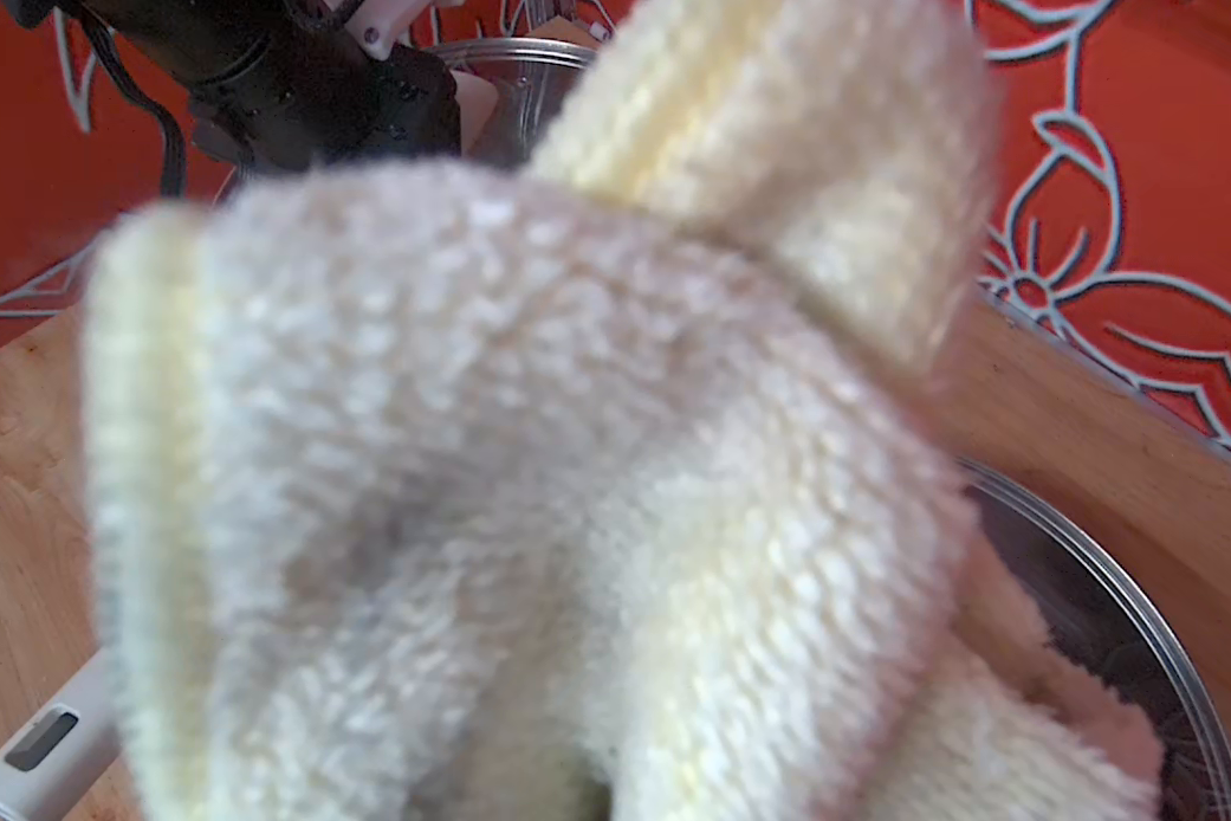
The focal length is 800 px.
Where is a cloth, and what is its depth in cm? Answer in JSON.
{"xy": [538, 556], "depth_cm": 6.3}
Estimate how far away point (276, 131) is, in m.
0.294
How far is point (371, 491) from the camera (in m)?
0.055
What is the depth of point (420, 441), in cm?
5.5
